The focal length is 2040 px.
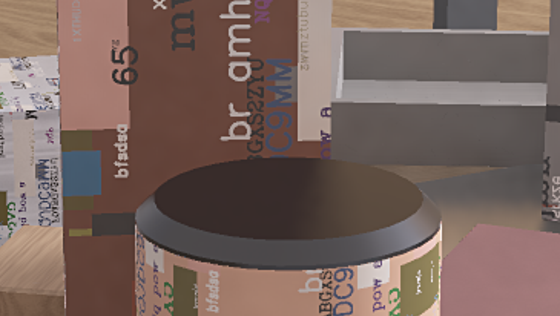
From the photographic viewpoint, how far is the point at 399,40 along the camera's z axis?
3.271 feet

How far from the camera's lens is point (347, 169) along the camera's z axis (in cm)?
46.0

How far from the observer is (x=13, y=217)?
727 millimetres

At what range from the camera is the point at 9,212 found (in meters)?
0.726

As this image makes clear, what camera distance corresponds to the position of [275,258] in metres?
0.412

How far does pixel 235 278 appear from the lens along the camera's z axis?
1.358 ft
